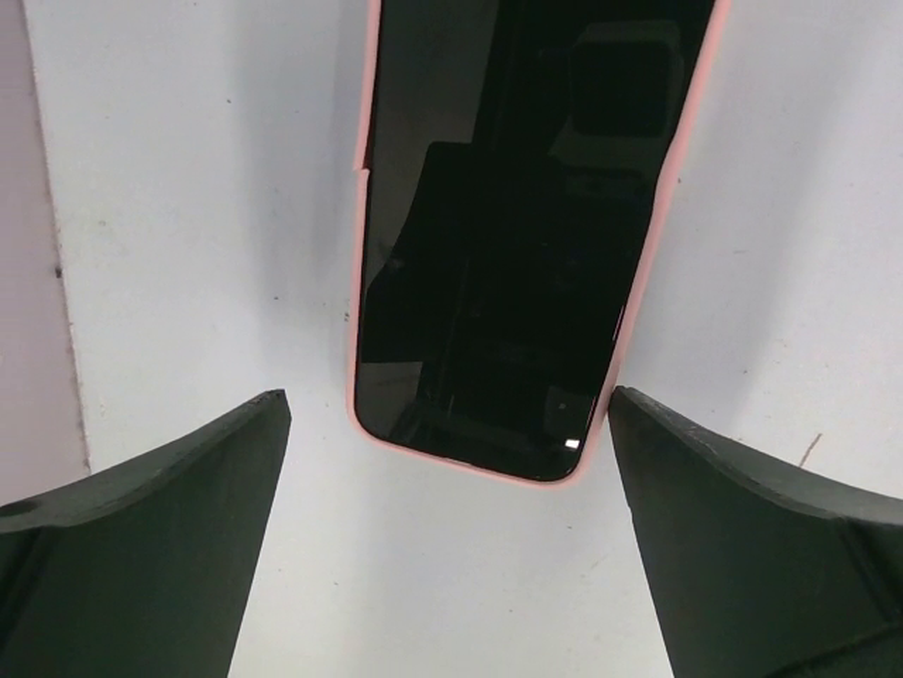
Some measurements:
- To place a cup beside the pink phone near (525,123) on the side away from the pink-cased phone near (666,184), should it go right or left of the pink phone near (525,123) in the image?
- left
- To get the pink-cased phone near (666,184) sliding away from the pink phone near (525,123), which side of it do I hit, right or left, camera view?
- left
